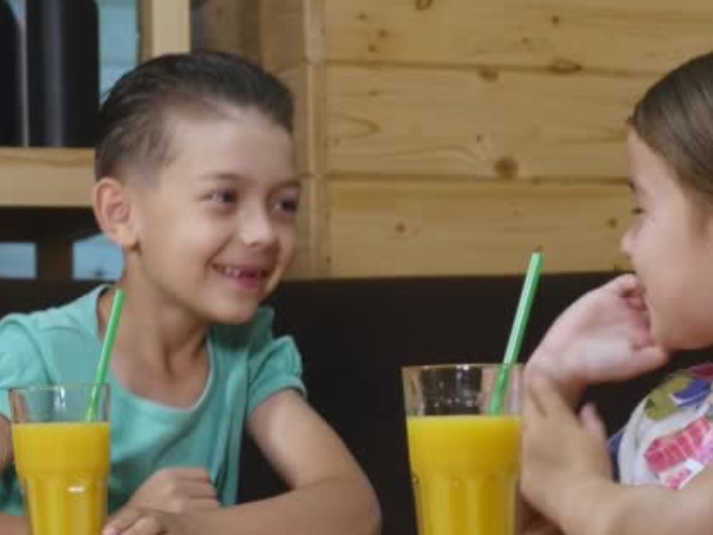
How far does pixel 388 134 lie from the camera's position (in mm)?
2511

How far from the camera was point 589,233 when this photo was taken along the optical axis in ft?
8.62

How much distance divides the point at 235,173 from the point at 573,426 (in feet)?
1.83

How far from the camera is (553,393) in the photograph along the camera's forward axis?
4.98 feet

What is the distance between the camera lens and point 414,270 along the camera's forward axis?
8.29 ft

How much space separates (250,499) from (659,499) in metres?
0.92

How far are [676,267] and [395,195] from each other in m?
1.04

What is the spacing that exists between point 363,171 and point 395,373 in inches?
15.4

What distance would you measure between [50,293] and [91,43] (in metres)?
0.56

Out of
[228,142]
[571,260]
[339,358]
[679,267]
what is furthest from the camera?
[571,260]

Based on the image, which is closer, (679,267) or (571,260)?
(679,267)

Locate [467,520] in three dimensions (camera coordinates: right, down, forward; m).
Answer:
(0.08, 0.18, 1.27)

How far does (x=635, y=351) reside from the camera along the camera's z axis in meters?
1.65

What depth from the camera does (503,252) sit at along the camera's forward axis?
2.58 metres

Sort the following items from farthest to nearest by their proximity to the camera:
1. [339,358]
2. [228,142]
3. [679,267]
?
1. [339,358]
2. [228,142]
3. [679,267]

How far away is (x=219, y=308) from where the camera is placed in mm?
1877

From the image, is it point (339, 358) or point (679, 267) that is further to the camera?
point (339, 358)

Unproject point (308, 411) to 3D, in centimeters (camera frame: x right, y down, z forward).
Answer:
(-5, 16, 198)

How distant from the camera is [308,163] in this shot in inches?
96.8

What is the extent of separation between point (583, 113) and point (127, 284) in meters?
0.90

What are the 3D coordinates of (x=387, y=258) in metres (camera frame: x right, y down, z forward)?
(0.04, -0.01, 2.50)

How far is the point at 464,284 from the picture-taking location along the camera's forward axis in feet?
7.36
